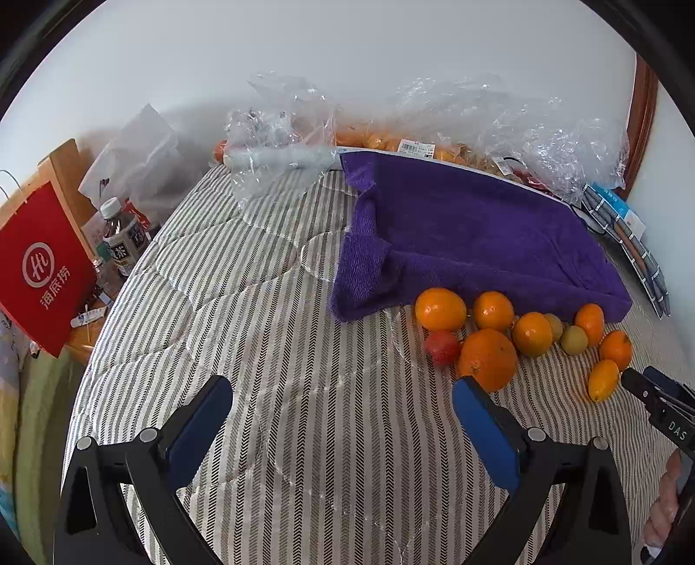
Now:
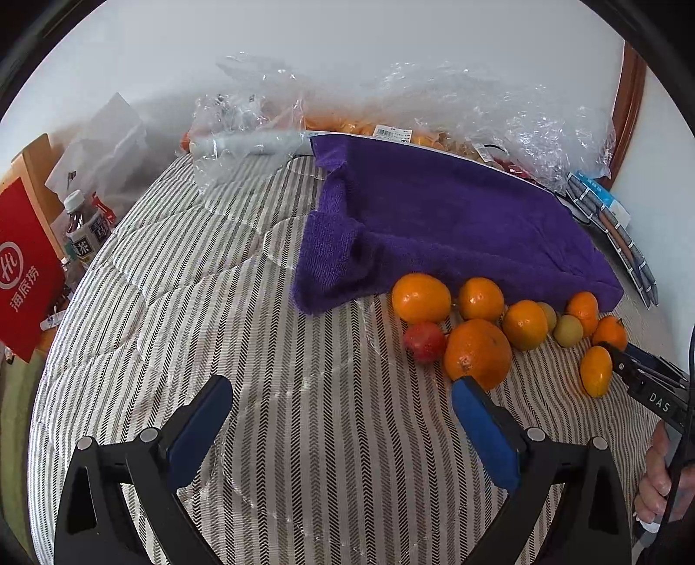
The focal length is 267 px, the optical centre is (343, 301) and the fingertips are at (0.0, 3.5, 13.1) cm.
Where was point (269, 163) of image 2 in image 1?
[301, 177]
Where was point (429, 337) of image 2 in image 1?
[445, 344]
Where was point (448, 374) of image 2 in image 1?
[461, 376]
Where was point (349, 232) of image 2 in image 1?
[379, 252]
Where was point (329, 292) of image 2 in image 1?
[361, 303]
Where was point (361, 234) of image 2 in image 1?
[389, 253]
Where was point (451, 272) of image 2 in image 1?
[468, 286]
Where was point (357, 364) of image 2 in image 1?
[384, 365]
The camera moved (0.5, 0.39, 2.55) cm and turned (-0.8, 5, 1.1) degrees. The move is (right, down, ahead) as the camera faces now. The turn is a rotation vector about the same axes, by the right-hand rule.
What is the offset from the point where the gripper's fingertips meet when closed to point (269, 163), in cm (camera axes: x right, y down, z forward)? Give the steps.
Same point in image 1: (301, 177)
Lens distortion: too large to triangulate
Depth ≈ 26.4 cm
Right of the camera ≈ -8.3 cm
Down from the camera ≈ -15.6 cm
Offset = (right, down, depth) - fingertips = (-8.3, -15.6, 26.4) - (0.0, 3.5, 13.1) = (-8.3, -19.1, 13.3) cm
Between the fingers? no
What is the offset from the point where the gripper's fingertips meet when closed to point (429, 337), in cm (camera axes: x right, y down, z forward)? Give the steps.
Same point in image 1: (445, 344)
Lens distortion: small
Without the rotation = (445, 344) rotated by (0.8, -5, -1.1) degrees = (420, 337)
Shift in x = 420 - 429 = -9 px, too small to triangulate
Depth ≈ 14.0 cm
Right of the camera ≈ 4.7 cm
Down from the camera ≈ 1.9 cm
Offset = (right, down, depth) - fingertips = (4.7, 1.9, 14.0) - (0.0, 3.5, 13.1) = (4.7, -1.6, 0.9) cm
Between the fingers? maybe
